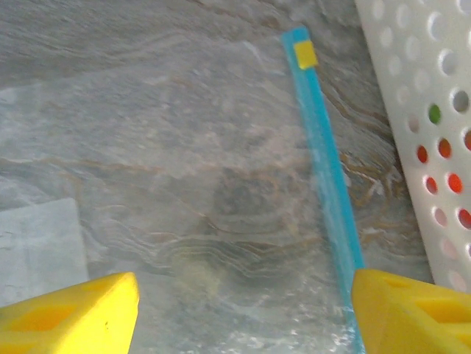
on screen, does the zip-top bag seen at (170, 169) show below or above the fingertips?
Above
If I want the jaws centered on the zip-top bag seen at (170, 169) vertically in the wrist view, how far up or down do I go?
Up: 0.9 cm
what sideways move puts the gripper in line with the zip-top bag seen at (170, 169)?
Left: 3.9 cm
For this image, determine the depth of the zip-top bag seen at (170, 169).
15.4 cm
